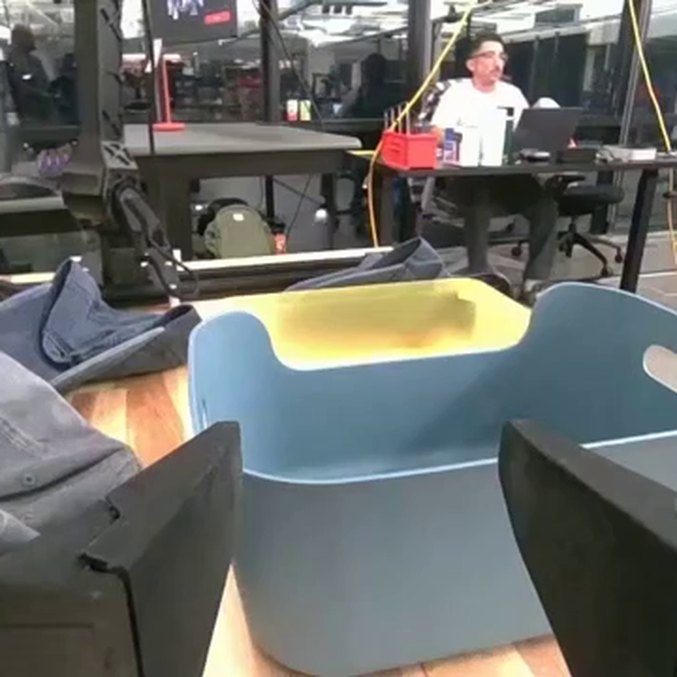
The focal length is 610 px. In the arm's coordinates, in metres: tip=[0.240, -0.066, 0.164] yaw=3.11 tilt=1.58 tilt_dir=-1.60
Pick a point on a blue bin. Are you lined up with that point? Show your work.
Blue bin: pixel (384, 583)
Where the gripper would land if lowered vertically: below the picture
Offset right in the picture ≈ 0.010 m
Offset up in the picture ≈ 0.088 m
Picture right, in the arm's axes = (cos(yaw), sin(yaw)) = (cos(3.11), sin(3.11)) = (-1.000, 0.032)
Picture up, in the arm's axes = (-sin(yaw), cos(yaw)) = (-0.032, -1.000)
Move = offset right × picture right + offset up × picture up = 0.010 × (-1.000, 0.032) + 0.088 × (-0.032, -1.000) = (-0.013, -0.088) m
New position = tip + move = (0.240, -0.066) + (-0.013, -0.088) = (0.227, -0.154) m
Length of the move = √((-0.013)² + (-0.088)²) = 0.089 m
Lined up (within 0.02 m)? 0.089 ≥ 0.02, so no
